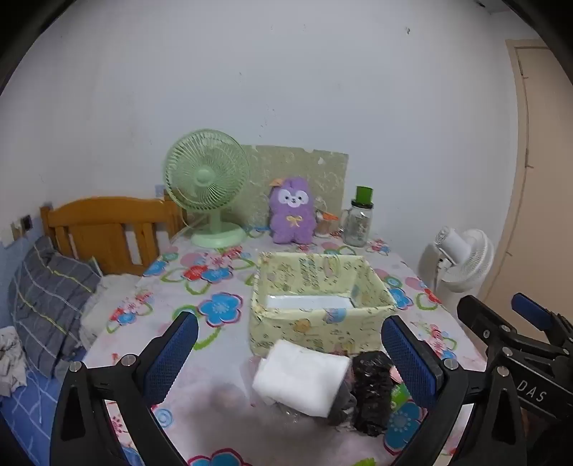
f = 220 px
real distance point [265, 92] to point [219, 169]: 349 mm
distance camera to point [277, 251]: 615 mm
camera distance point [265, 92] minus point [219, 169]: 103 mm
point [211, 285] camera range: 443 mm
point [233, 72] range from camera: 533 mm
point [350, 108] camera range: 615 mm
